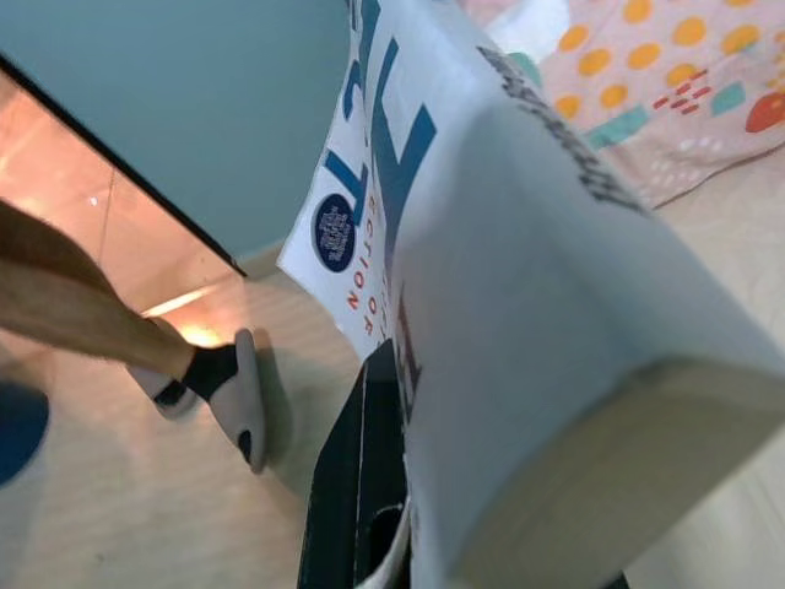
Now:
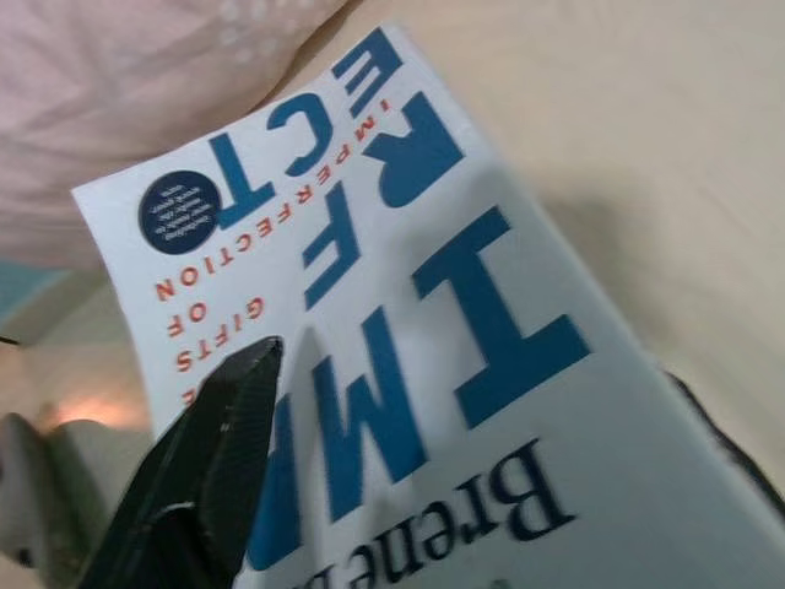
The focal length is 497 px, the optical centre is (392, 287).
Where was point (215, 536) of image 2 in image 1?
on the gripper
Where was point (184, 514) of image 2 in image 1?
on the gripper
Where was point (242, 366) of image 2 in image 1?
on the gripper
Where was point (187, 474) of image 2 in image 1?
on the gripper
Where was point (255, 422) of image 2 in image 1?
on the gripper
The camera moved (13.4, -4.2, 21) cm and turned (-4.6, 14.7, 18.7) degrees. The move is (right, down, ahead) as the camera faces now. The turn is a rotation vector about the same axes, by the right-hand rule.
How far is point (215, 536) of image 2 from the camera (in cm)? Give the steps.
Same point in image 1: it moves with the camera, so can't triangulate
Depth by eye ≈ 7.1 cm
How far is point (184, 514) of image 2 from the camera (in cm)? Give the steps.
Same point in image 1: it moves with the camera, so can't triangulate
Depth by eye ≈ 6.7 cm
